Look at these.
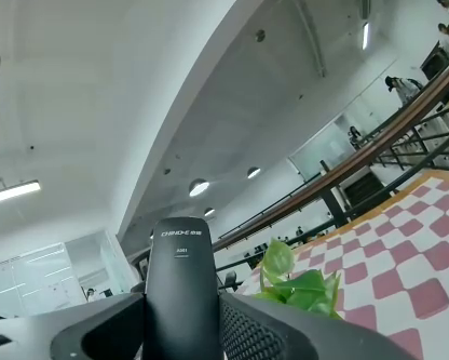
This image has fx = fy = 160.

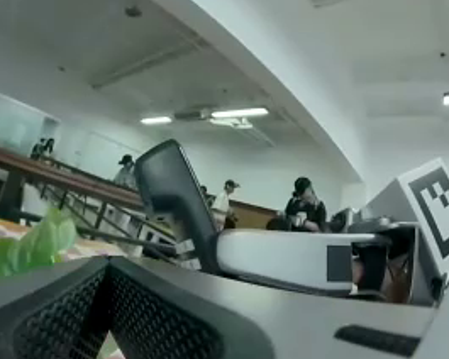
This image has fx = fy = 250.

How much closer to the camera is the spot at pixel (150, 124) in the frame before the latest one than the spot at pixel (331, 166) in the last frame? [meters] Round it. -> 3.3 metres
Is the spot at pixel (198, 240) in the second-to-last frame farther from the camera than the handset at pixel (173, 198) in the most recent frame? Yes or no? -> no
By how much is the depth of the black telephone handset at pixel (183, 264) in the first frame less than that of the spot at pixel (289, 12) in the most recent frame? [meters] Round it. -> 2.2 metres
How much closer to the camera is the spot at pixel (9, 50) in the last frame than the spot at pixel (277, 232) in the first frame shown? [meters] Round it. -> 3.0 metres
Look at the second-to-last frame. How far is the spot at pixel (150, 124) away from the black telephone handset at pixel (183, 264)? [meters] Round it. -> 1.8 metres
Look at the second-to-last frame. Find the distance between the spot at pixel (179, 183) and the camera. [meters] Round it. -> 4.7 metres
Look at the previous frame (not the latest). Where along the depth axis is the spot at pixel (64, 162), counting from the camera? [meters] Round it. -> 2.1 metres
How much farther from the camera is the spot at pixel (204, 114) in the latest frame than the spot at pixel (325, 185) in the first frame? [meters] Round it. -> 4.3 metres
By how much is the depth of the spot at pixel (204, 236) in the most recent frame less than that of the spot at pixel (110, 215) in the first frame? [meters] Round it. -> 2.7 metres
